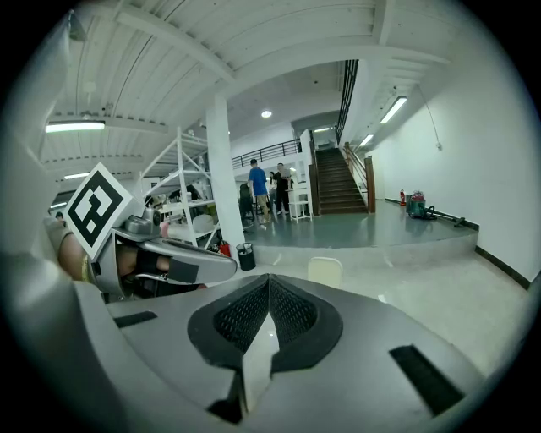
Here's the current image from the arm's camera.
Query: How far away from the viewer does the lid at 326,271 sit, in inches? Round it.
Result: 24
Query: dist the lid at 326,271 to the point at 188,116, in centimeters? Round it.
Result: 290
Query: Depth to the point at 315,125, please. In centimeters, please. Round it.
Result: 611
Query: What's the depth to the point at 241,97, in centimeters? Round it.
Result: 480
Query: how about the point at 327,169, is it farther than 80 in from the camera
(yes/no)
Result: yes
